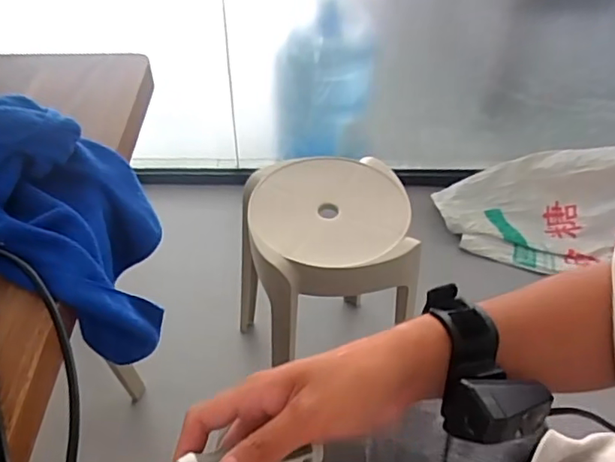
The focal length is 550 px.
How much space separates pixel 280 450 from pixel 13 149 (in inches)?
12.82

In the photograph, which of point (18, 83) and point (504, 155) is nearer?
point (18, 83)

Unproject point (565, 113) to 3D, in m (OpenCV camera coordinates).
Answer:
(0.652, -0.296, 1.496)

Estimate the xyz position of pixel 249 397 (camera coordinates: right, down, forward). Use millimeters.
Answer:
(-34, 96, 307)

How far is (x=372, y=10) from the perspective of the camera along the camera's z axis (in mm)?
1310

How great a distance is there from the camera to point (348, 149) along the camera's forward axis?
1556 millimetres

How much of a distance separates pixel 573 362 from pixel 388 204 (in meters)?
0.52

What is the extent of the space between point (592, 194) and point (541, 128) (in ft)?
0.70

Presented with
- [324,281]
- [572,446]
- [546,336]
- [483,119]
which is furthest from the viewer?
[483,119]

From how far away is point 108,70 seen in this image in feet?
2.12

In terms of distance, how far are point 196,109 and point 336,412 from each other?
1322mm

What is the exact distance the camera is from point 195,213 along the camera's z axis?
1.54 m

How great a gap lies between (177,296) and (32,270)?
1015 millimetres

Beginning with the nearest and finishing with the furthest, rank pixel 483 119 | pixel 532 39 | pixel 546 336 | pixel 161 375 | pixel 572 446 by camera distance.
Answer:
pixel 546 336 < pixel 572 446 < pixel 161 375 < pixel 532 39 < pixel 483 119

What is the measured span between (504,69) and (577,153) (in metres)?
0.28

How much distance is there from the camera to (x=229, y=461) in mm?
289

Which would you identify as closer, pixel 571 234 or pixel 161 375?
pixel 161 375

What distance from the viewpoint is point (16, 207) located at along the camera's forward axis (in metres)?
0.43

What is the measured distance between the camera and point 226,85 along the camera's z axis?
1493mm

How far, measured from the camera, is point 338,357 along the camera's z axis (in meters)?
0.32

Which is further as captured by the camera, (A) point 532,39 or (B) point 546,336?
(A) point 532,39

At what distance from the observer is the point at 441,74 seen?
1.39m

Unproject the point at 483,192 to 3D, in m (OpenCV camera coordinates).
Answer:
(0.452, -0.095, 1.492)
